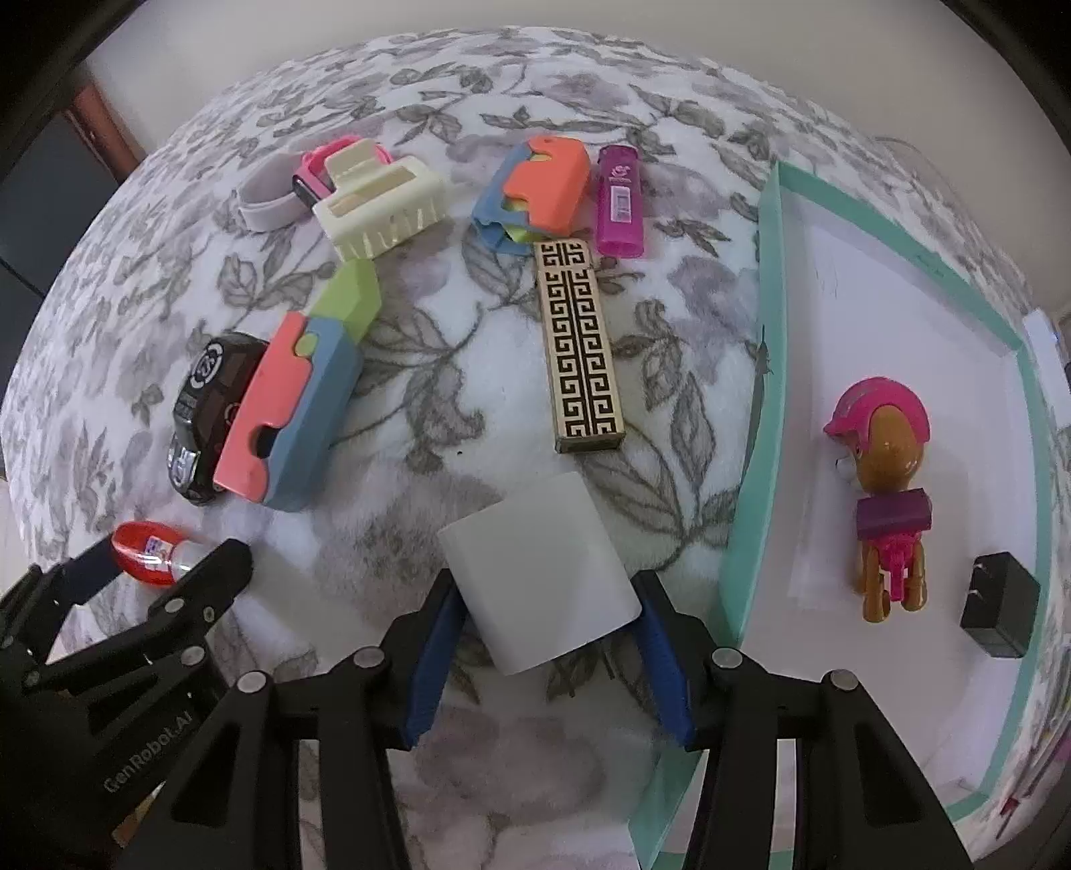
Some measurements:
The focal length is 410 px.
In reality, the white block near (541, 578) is 4 centimeters wide.
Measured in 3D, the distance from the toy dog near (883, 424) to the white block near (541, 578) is 11 centimeters.
